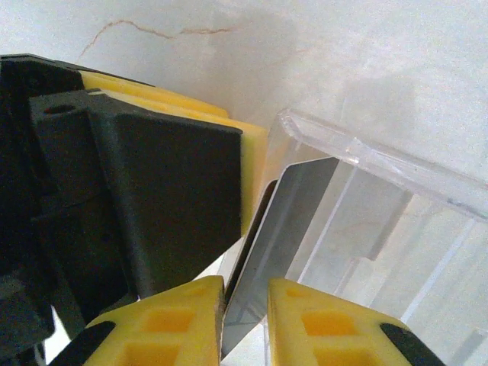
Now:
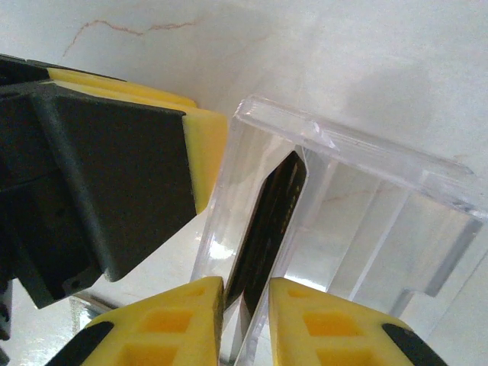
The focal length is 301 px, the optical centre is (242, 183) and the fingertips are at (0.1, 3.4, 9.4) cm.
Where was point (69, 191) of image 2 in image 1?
[117, 214]
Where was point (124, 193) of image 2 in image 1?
[171, 216]
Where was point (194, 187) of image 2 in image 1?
[243, 209]
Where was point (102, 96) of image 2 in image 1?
[161, 111]
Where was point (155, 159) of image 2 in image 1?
[206, 180]
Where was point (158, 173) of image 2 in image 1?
[207, 194]
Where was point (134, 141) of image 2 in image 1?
[187, 161]
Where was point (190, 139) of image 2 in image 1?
[245, 158]
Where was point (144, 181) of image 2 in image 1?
[193, 203]
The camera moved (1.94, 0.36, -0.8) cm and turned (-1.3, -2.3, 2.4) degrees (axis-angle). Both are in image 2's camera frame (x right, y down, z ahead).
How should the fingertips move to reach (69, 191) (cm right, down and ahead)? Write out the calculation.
Same point in image 1: (117, 214)
Lens distortion: small
Without the rotation = (117, 214) rotated by (1.3, 2.3, -2.4) degrees = (132, 212)
Shift in x = 132 − 69 = 63 px
Pixels from centre = 132 − 242 = -110 px
Depth = (focal length × move right − pixels from centre × move ahead) ÷ shift = (301 × 1.94 − (-110) × (-0.8)) ÷ 63 = (583.94 − 88) ÷ 63 = 495.94 ÷ 63 = 7.9 cm
Right of the camera = (x − centre x) × depth ÷ focal length = (69 − 242) × 7.9 ÷ 301 = -4.5 cm
Down from the camera = (y − centre y) × depth ÷ focal length = (191 − 183) × 7.9 ÷ 301 = 0.2 cm
Offset = (right, down, depth) − fingertips = (-4.5, 0.2, 7.9) − (0.1, 3.4, 9.4) = (-4.6, -3.2, -1.5) cm
Between the fingers? no
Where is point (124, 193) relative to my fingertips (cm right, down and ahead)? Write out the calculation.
Same point in image 1: (171, 216)
Lens distortion: small
Without the rotation = (171, 216) rotated by (1.3, 2.3, -2.4) degrees = (185, 212)
Shift in x = 185 − 124 = 61 px
Pixels from centre = 185 − 242 = -57 px
Depth = (focal length × move right − pixels from centre × move ahead) ÷ shift = (301 × 1.94 − (-57) × (-0.8)) ÷ 61 = (583.94 − 45.6) ÷ 61 = 538.34 ÷ 61 = 8.8 cm
Right of the camera = (x − centre x) × depth ÷ focal length = (124 − 242) × 8.8 ÷ 301 = -3.4 cm
Down from the camera = (y − centre y) × depth ÷ focal length = (193 − 183) × 8.8 ÷ 301 = 0.3 cm
Offset = (right, down, depth) − fingertips = (-3.4, 0.3, 8.8) − (0.1, 3.4, 9.4) = (-3.5, -3.1, -0.6) cm
Between the fingers? no
